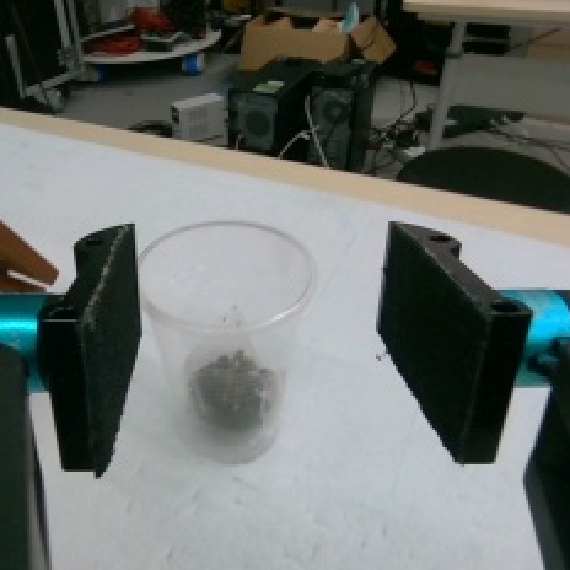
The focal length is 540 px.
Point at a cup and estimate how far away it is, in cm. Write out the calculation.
Pixel: (227, 271)
Endpoints: (185, 439), (240, 222)
Apparent size = sqrt((240 - 185)^2 + (439 - 222)^2) = 224 px
Physical size ≈ 10.0 cm
Depth = focal length * physical size / apparent size = 540 * 10.0 / 224 = 24.1 cm
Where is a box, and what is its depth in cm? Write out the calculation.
Pixel: (293, 33)
Endpoints: (242, 41), (387, 33)
Apparent size = sqrt((387 - 242)^2 + (41 - 33)^2) = 145 px
Physical size ≈ 69.6 cm
Depth = focal length * physical size / apparent size = 540 * 69.6 / 145 = 259.2 cm
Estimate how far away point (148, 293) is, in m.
0.215
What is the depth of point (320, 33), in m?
2.317
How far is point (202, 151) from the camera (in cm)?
53.5
